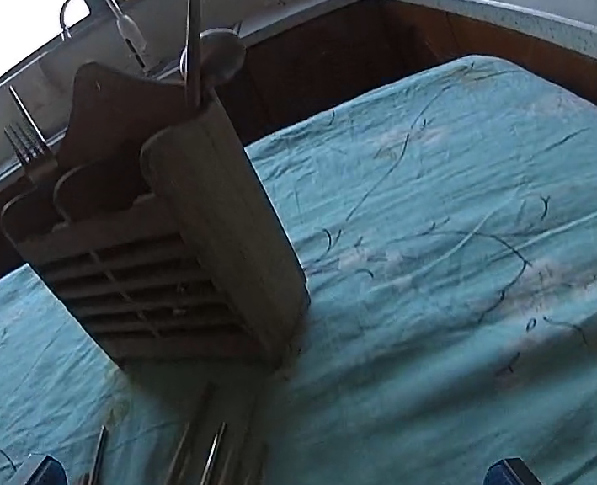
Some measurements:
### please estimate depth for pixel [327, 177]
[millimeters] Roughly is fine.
447mm

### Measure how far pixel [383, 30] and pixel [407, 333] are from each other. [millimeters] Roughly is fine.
1105mm

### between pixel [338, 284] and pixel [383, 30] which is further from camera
pixel [383, 30]

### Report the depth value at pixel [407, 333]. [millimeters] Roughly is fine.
256mm

